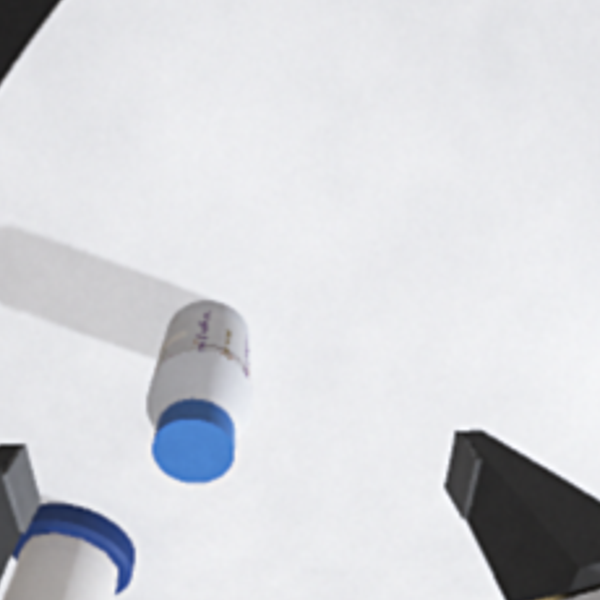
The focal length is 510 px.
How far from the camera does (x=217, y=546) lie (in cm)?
31.1

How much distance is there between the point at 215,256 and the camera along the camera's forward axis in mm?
236

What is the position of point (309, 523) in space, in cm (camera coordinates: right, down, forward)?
(0.8, 14.5, 30.9)

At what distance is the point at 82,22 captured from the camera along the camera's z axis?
7.38 inches

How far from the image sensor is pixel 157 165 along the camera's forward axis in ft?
0.71

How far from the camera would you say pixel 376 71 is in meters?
0.21

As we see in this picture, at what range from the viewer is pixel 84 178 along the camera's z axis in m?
0.21

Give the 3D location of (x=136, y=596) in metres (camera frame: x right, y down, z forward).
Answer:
(-0.122, 0.228, 0.329)

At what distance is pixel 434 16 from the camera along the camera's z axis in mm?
203

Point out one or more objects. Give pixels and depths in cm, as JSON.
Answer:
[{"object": "bottle", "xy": [202, 392], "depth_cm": 17.8}]

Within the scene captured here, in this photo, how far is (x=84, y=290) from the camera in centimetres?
23.5
